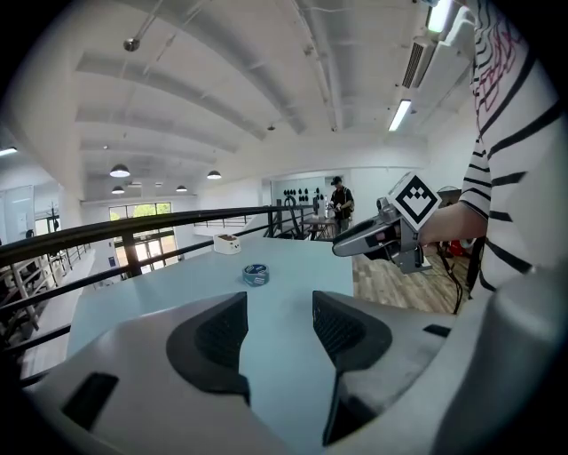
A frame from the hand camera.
- How far into the scene is point (217, 143), counting from the camera (metres)? Roughly is fine. Answer in a sentence.
- Point (217, 143) has a depth from the camera of 4.3 m.
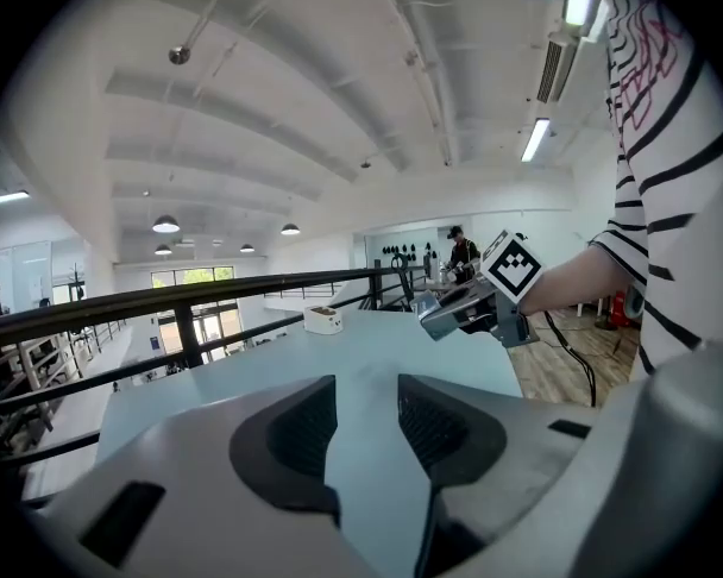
- How far into the scene is point (371, 401), counting from the camera (metres)? Roughly is fine. Answer in a sentence.
- Point (371, 401) has a depth from the camera of 0.3 m.
